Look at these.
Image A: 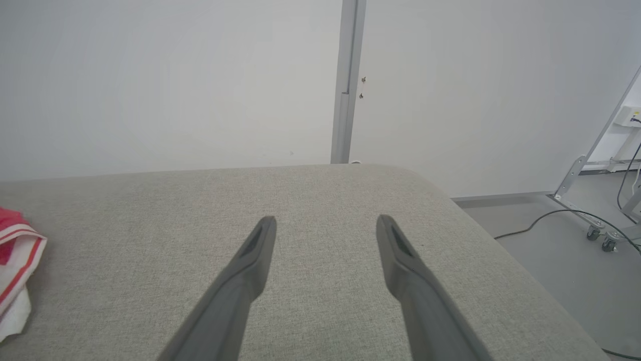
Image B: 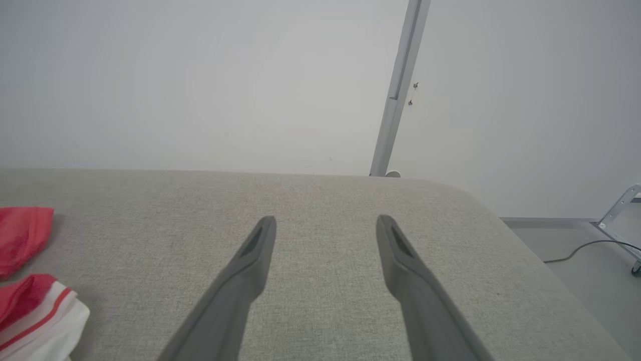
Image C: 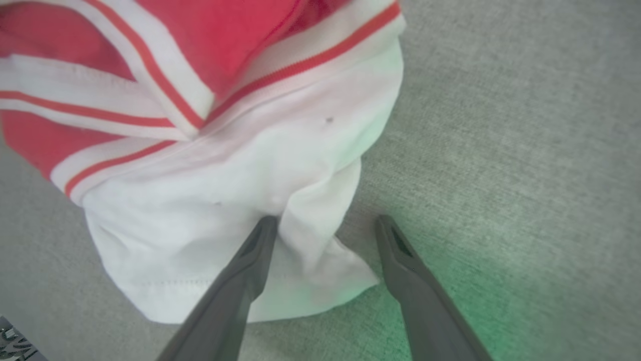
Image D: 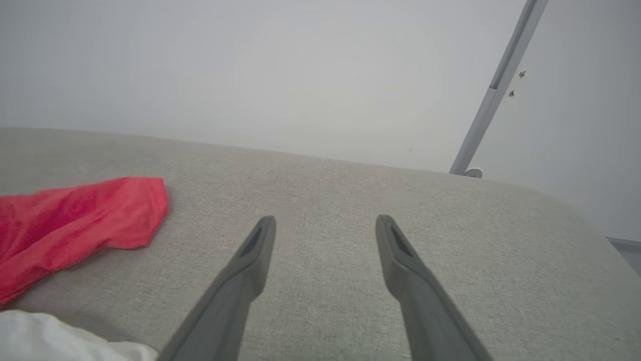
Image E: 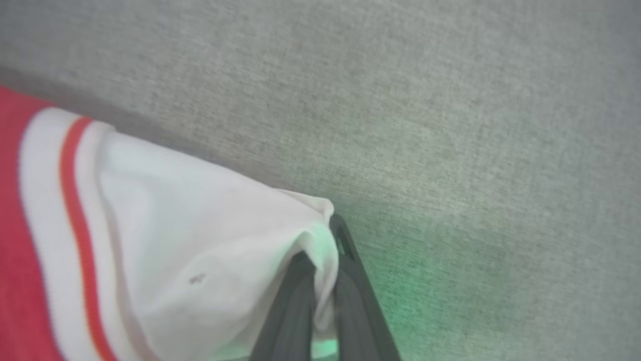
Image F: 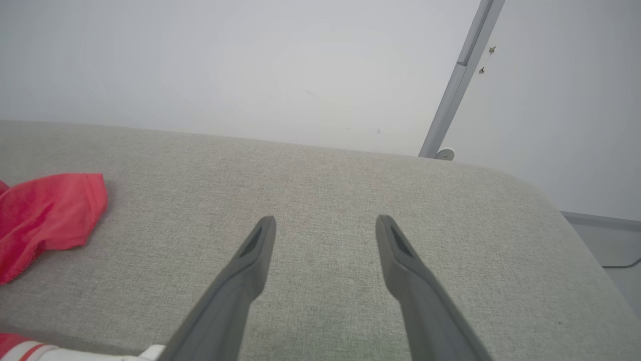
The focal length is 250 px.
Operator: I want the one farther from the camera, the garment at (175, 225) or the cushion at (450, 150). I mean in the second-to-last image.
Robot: cushion
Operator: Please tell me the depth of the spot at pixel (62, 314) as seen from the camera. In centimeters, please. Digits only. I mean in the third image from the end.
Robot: 17.3
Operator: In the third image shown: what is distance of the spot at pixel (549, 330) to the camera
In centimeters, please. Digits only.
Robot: 8.6
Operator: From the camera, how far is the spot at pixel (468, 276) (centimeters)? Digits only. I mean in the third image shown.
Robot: 9.1
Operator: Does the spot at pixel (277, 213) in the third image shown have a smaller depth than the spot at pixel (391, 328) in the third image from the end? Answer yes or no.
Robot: yes
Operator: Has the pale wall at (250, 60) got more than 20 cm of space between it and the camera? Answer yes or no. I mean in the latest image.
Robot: yes
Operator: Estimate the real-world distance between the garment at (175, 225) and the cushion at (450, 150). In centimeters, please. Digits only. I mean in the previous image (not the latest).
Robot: 11.0
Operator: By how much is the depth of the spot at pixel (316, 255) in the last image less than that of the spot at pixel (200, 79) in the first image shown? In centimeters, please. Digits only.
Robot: 26.7
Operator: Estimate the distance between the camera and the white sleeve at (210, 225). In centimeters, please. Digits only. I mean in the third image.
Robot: 9.3
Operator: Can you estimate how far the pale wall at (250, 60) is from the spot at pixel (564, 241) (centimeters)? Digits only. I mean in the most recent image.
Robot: 53.1
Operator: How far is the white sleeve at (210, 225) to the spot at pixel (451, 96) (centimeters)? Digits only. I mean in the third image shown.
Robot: 10.5
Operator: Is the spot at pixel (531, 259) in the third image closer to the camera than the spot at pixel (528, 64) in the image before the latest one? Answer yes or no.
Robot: yes
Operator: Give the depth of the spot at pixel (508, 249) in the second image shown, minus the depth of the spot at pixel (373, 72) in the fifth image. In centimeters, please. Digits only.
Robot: 21.0
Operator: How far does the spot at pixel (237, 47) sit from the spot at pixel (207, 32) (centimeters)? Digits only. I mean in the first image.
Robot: 5.7
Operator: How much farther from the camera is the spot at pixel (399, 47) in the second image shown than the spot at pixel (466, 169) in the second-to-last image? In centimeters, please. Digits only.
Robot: 39.6
